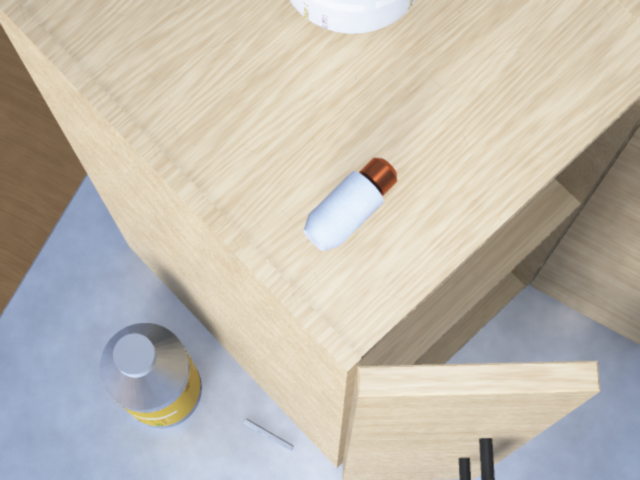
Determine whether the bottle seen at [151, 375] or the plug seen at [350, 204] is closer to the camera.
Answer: the plug
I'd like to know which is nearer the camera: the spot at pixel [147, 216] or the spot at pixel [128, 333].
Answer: the spot at pixel [147, 216]
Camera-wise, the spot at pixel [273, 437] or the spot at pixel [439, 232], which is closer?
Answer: the spot at pixel [439, 232]
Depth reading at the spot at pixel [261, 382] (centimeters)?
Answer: 102.2 centimetres
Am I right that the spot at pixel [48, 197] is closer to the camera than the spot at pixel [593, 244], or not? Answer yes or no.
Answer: no
